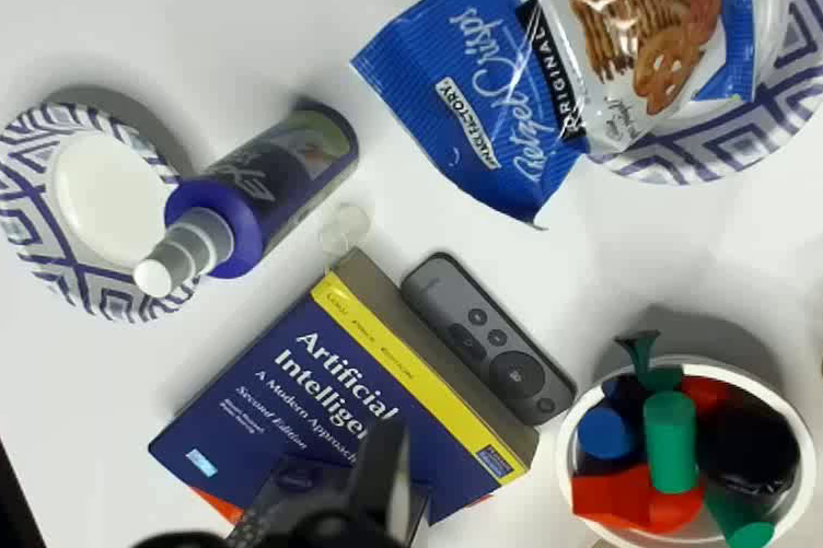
(1) Depth reading at the bottle seen at 236,206? Use mm. Reply in plain English.
Solution: Its depth is about 369 mm.
(2) Tell me the width of the bottle seen at 236,206 in the real world. Use mm. Reply in plain English.
Solution: About 46 mm across.
(3) How far into the scene is the patterned plate seen at 698,149, counting from the camera? Use mm. Reply in plain English.
Solution: About 414 mm from the camera.
